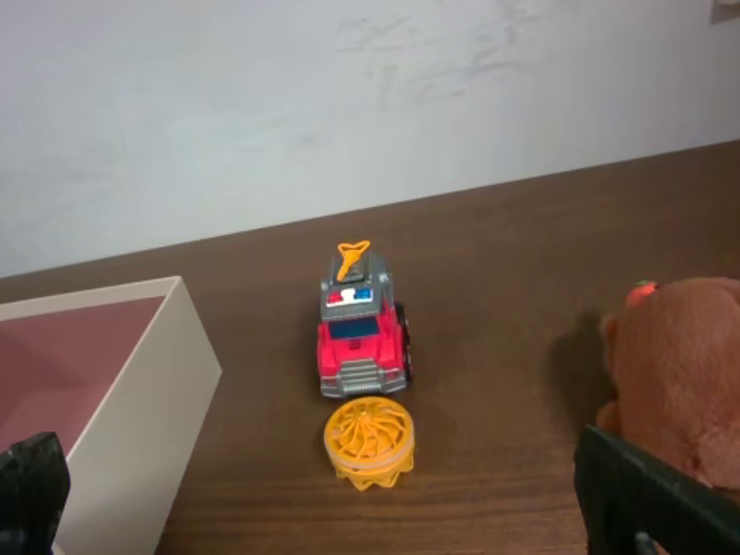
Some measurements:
Prompt: Leaving out the nearer of the brown plush and the red toy truck to the camera, is the red toy truck the one left?
Response: yes

Prompt: Seen from the camera, which direction should I sweep my arm to get from the brown plush over to the red toy truck: left or right?
Response: left

Prompt: If this photo were rotated 90 degrees counterclockwise, would the brown plush be above or below the red toy truck?
Response: above

Prompt: In standard image coordinates, where y grows downward, which of the red toy truck or the ribbed yellow plastic toy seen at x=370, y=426 has the smaller y value?
Response: the red toy truck

Prompt: If each object's y is its pixel distance from the top edge of the image, which is nearer zero, the brown plush or the ribbed yellow plastic toy?
Response: the brown plush

